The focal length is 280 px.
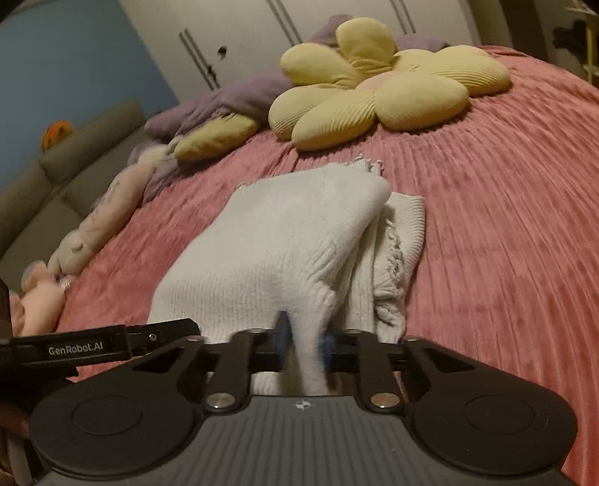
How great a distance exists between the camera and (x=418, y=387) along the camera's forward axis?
0.068 m

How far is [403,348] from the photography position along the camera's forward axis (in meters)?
0.086

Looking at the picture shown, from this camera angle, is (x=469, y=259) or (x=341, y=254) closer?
(x=341, y=254)

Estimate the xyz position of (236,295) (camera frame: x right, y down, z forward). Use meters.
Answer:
(-0.039, 0.025, 0.161)

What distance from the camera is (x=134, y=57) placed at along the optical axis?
5.487 ft

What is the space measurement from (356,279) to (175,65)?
8.868ft

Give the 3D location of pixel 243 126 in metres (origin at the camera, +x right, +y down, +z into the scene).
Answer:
(-0.172, -0.367, 0.739)

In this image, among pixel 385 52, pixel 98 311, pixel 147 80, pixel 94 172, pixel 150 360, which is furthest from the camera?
pixel 147 80

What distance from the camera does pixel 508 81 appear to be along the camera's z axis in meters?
0.319

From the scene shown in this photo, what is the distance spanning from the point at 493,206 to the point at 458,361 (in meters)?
0.191

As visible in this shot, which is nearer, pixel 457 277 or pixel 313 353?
pixel 313 353

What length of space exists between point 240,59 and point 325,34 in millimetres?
1662

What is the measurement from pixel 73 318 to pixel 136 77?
2.259 m

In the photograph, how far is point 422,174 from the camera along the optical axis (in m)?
0.279

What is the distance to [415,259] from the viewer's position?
0.651ft

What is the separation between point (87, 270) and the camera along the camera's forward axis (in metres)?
0.642

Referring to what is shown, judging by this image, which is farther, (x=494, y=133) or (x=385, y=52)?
(x=385, y=52)

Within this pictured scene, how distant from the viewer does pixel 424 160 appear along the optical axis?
297mm

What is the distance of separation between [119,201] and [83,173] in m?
0.831

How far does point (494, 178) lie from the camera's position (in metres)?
0.218

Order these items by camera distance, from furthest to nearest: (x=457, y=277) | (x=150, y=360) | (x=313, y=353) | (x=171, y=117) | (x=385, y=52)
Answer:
(x=171, y=117) > (x=385, y=52) > (x=457, y=277) > (x=313, y=353) > (x=150, y=360)

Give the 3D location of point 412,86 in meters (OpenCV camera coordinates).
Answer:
(0.169, -0.258, 0.352)

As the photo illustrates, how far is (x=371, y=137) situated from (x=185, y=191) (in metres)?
0.480
